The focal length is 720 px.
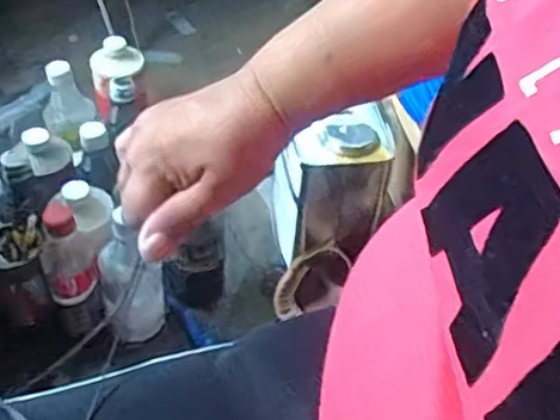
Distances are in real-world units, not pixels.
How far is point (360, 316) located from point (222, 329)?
63.9cm

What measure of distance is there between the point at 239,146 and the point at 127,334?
0.496 m

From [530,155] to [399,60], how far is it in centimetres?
23.2

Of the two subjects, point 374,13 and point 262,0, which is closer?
point 374,13

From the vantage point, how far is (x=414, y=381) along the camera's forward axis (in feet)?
0.652

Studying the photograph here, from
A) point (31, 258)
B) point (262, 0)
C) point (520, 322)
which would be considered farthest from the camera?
point (262, 0)

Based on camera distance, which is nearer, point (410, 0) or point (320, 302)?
point (410, 0)

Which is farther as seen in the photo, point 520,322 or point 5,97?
point 5,97

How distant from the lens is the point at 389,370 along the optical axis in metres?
0.217

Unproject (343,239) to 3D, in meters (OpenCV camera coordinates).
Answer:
(0.076, 0.035, 0.861)

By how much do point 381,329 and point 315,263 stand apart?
24.64 inches

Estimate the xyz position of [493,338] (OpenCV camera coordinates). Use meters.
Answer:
(0.051, 0.031, 0.170)

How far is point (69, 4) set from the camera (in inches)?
53.69

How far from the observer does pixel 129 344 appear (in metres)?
0.835

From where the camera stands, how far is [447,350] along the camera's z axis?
7.28 inches

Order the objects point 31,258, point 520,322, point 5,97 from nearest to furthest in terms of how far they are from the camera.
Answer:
point 520,322 < point 31,258 < point 5,97

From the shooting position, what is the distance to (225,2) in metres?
1.399

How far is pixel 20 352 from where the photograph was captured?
0.804m

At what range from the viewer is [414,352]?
0.202 metres

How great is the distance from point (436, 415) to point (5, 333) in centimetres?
70.4

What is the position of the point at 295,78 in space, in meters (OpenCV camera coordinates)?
(0.009, -0.072, 0.393)

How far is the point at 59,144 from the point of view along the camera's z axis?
0.867m

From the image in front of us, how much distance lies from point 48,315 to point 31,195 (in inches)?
5.37
